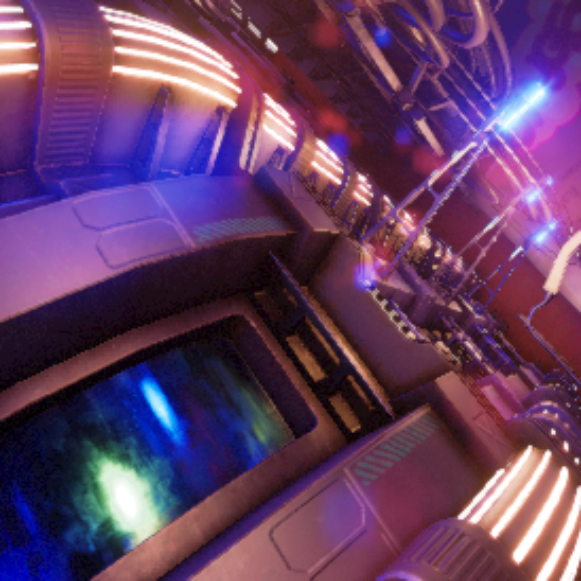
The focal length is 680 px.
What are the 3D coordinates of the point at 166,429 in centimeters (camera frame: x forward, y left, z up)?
(484, 76, -83)

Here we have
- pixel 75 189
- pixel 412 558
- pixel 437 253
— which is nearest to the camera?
pixel 412 558

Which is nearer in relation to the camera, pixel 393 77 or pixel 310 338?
pixel 310 338

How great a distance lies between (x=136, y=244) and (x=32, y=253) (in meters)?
0.61

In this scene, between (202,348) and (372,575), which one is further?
(202,348)

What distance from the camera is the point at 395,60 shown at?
1337cm

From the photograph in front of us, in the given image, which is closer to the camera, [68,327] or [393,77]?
[68,327]

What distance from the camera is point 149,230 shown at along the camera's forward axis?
4757 millimetres

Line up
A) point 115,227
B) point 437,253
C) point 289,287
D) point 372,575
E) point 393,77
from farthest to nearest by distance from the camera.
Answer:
1. point 437,253
2. point 393,77
3. point 289,287
4. point 115,227
5. point 372,575

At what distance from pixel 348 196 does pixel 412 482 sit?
613 cm

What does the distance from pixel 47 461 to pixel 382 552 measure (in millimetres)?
2040

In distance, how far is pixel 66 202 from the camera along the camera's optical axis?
464 centimetres

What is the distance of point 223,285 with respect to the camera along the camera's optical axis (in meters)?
5.33

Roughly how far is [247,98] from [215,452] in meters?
3.40

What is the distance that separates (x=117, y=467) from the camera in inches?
182

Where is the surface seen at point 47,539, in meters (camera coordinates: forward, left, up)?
(4.39, 1.31, -1.31)

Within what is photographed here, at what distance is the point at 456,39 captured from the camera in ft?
30.6

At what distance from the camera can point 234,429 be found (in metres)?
5.03

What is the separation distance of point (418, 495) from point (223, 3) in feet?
78.6

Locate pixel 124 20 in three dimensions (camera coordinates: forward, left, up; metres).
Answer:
(5.44, 1.36, 2.23)

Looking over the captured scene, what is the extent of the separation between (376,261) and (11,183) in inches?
187

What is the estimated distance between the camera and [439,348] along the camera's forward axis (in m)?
5.73

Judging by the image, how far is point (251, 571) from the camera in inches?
150
